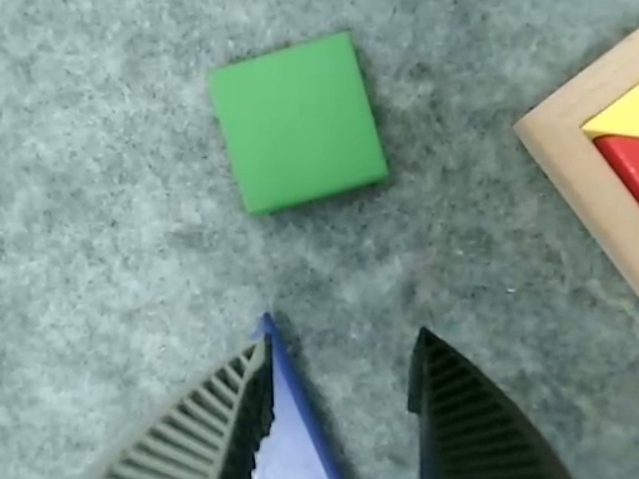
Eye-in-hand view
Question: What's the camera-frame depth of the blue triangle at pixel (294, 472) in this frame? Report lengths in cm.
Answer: 14.5 centimeters

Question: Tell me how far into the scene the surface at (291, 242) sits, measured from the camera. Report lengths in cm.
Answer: 15.6 centimeters

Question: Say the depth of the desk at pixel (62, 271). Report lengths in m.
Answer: 0.162 meters

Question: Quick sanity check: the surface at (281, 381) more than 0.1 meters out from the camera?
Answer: Yes

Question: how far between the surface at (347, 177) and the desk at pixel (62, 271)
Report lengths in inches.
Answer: 3.4 inches

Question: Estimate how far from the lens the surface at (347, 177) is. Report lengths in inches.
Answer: 5.3 inches

